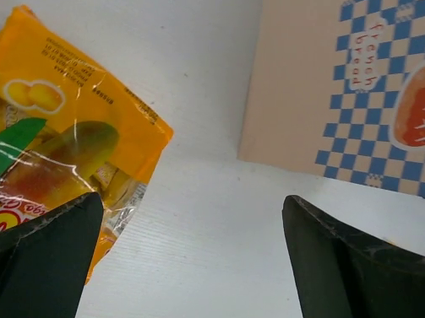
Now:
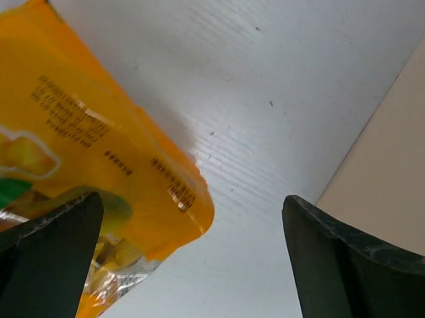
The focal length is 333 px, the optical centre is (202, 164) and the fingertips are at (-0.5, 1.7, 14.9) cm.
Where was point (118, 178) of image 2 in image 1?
[104, 108]
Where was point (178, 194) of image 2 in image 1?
[146, 111]
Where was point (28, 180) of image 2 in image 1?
[43, 116]
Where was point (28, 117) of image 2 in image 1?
[40, 68]
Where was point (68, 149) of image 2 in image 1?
[69, 88]
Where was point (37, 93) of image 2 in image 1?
[46, 49]
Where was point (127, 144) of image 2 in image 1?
[106, 80]
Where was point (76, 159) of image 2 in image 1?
[75, 95]
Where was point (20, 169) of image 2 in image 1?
[38, 106]
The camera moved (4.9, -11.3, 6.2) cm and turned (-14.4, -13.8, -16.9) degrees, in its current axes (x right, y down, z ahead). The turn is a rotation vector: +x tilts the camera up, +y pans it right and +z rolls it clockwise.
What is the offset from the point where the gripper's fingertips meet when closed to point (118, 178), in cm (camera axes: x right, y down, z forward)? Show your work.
Match in image 1: (104, 108)
Lens distortion: small
With the camera's turn undone = (104, 108) rotated by (14.4, 13.8, 16.9) degrees = (216, 4)
Parallax in y = 4 - 178 = -174 px
Pixels from centre = 4 - 164 = -160 px
Depth = (focal length · move down - pixels from centre · move ahead) / parallax = (333 · (-11.3) - (-160) · 6.2) / (-174) = (-3762.9 - (-992)) / (-174) = -2770.9 / (-174) = 15.9 cm
Right of the camera = (x - centre x) · depth / focal length = (118 - 202) · 15.9 / 333 = -4.0 cm
Down from the camera = (y - centre y) · depth / focal length = (178 - 164) · 15.9 / 333 = 0.7 cm
From the fingertips = (right, down, depth) - fingertips = (-4.0, 0.7, 15.9) - (-0.5, 1.7, 14.9) = (-3.5, -1.0, 1.0) cm
Between the fingers? maybe
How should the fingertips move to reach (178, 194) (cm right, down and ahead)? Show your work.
Match in image 1: (146, 111)
Lens distortion: small
With the camera's turn undone = (146, 111) rotated by (14.4, 13.8, 16.9) degrees = (257, 18)
Parallax in y = 18 - 194 = -176 px
Pixels from centre = 18 - 164 = -146 px
Depth = (focal length · move down - pixels from centre · move ahead) / parallax = (333 · (-11.3) - (-146) · 6.2) / (-176) = (-3762.9 - (-905.2)) / (-176) = -2857.7 / (-176) = 16.2 cm
Right of the camera = (x - centre x) · depth / focal length = (178 - 202) · 16.2 / 333 = -1.2 cm
Down from the camera = (y - centre y) · depth / focal length = (194 - 164) · 16.2 / 333 = 1.5 cm
From the fingertips = (right, down, depth) - fingertips = (-1.2, 1.5, 16.2) - (-0.5, 1.7, 14.9) = (-0.7, -0.2, 1.3) cm
Between the fingers? maybe
